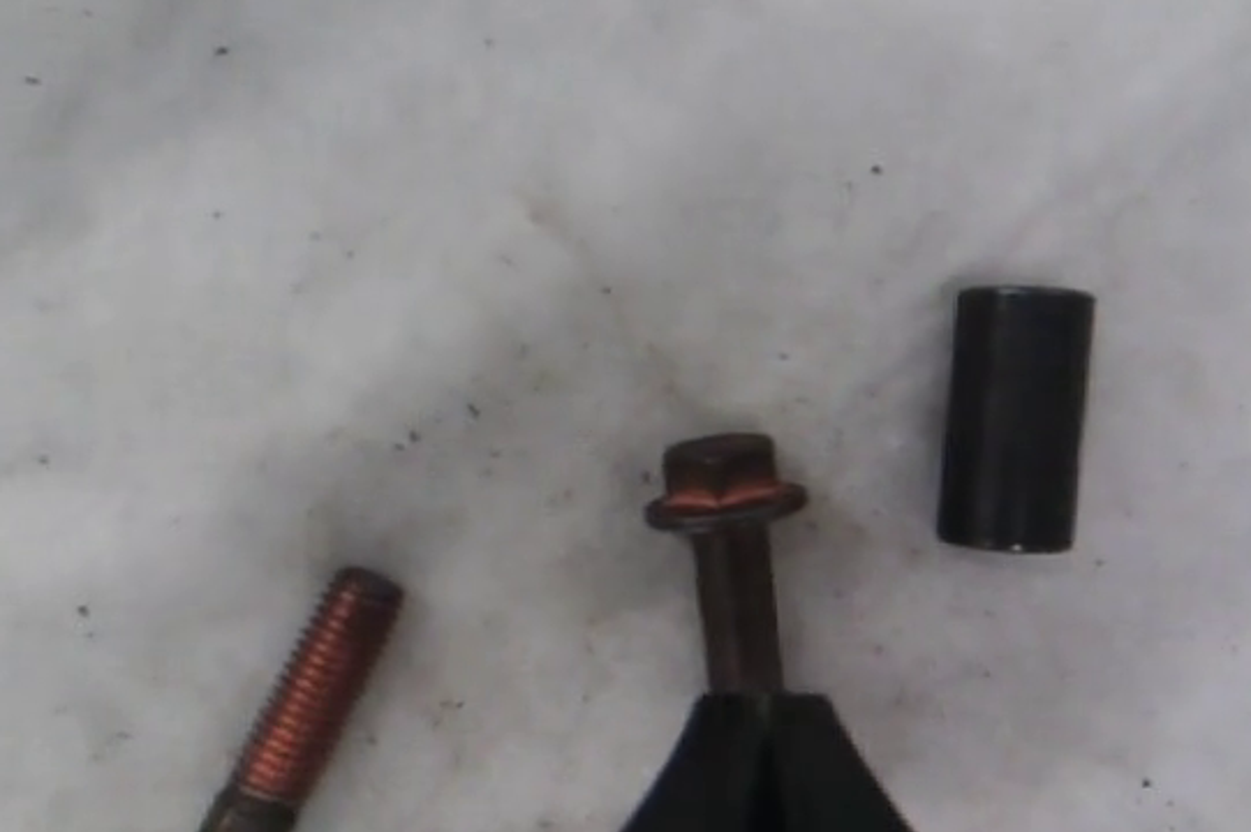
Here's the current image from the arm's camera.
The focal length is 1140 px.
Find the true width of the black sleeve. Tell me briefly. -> I'd estimate 1.7 centimeters.
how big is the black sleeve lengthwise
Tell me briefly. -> Around 3.4 centimeters long.
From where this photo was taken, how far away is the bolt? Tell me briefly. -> It's roughly 13.9 centimeters from the lens.
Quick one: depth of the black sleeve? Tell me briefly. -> It's 14.5 centimeters away.
